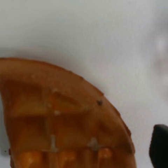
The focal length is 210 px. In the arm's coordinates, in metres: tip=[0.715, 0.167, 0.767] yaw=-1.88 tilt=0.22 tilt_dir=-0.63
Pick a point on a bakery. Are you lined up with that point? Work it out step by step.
Bakery: pixel (59, 119)
Where the gripper would land: (63, 136)
Error right in the image ~ -0.003 m
Error up in the image ~ 0.015 m
Image right, in the arm's axes = (cos(yaw), sin(yaw)) = (cos(-1.88), sin(-1.88)) = (-0.304, -0.953)
Image up, in the arm's axes = (-sin(yaw), cos(yaw)) = (0.953, -0.304)
Move = error right * image right + error up * image up = -0.003 * (-0.304, -0.953) + 0.015 * (0.953, -0.304) = (0.015, -0.002) m
Target = tip + move = (0.715, 0.167) + (0.015, -0.002) = (0.730, 0.165) m
Distance to move = sqrt(0.015**2 + (-0.002)**2) = 0.015 m
Lined up (within 0.02 m)? 0.015 < 0.02, so yes
